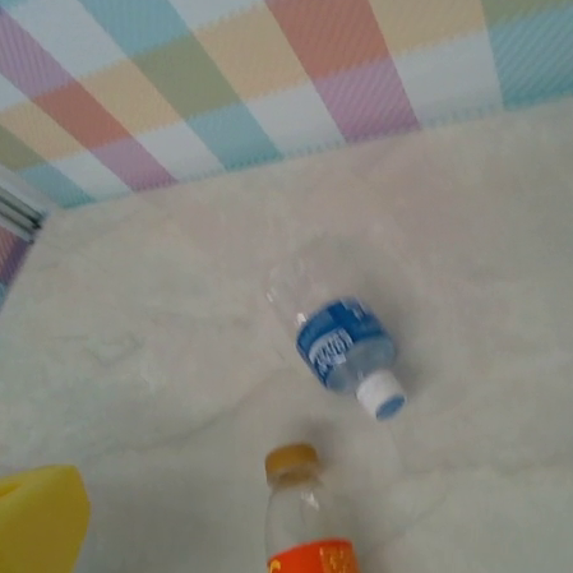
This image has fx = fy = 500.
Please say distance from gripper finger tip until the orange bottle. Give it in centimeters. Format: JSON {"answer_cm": 24.4}
